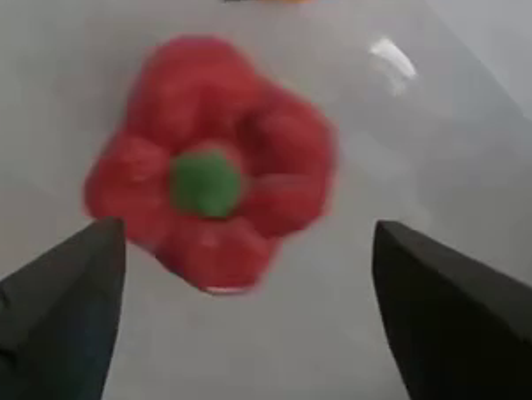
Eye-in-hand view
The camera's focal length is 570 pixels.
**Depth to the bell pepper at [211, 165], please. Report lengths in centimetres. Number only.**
15.2

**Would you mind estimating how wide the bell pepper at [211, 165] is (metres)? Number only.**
0.059

